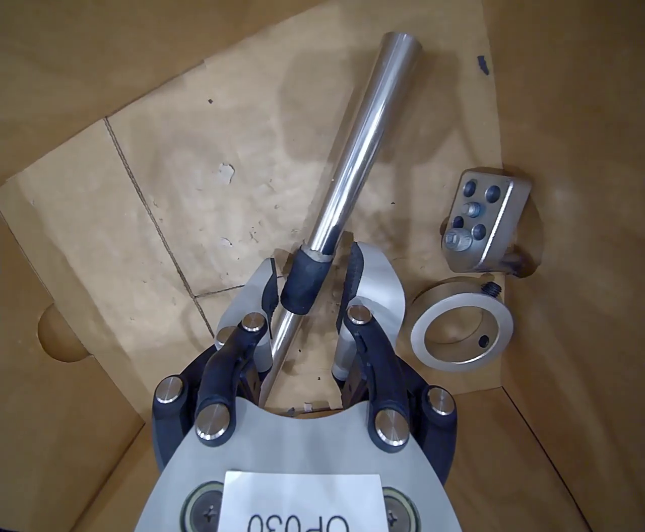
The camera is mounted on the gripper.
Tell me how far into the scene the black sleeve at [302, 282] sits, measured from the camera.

15.0 cm

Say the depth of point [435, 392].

7.4 cm

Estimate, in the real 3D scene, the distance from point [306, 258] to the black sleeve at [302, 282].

1.5 cm

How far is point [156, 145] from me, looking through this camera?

15.1 cm

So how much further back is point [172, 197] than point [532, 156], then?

5.0 cm

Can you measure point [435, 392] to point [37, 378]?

27.5 cm

